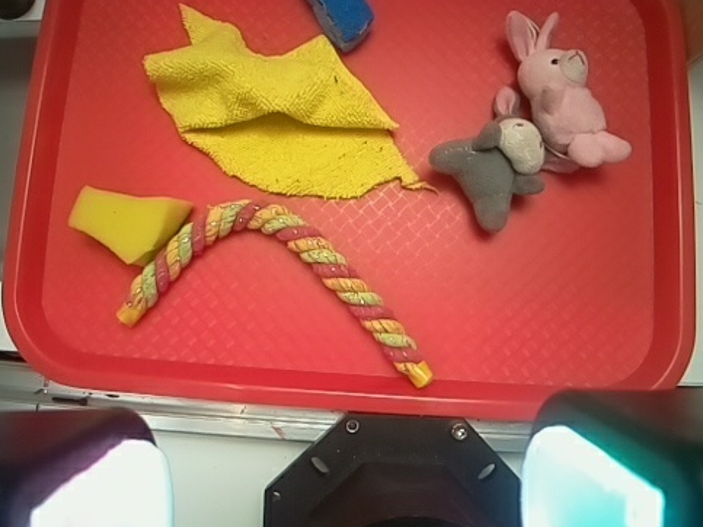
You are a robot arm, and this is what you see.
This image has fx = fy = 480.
| real distance pixel (350, 355) to pixel (617, 307) | 6.4 inches |
| red tray position in the image | (543, 331) |
| pink plush rabbit pixel | (558, 92) |
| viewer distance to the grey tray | Can't see any grey tray |
| lens-to-pixel (351, 72) distance | 11.8 inches |
